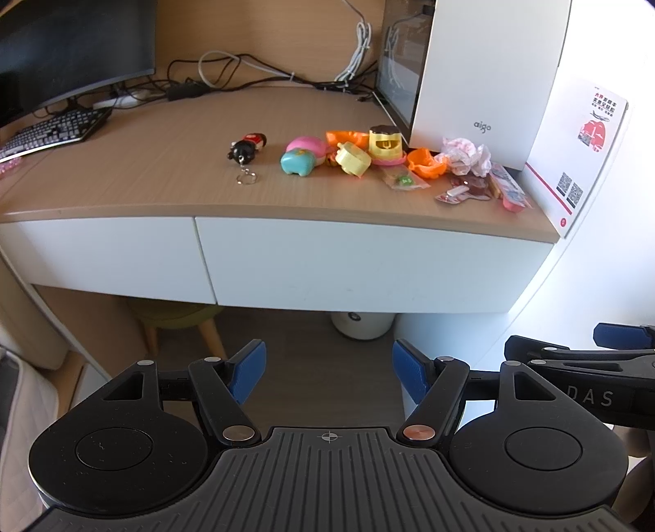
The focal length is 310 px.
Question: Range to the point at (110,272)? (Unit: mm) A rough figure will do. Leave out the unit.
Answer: 373

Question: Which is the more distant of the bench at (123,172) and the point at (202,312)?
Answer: point at (202,312)

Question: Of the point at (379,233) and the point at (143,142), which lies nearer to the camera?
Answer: point at (379,233)

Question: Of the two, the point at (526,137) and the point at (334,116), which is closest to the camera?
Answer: point at (526,137)

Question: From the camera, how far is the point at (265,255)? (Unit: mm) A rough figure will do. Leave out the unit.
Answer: 362

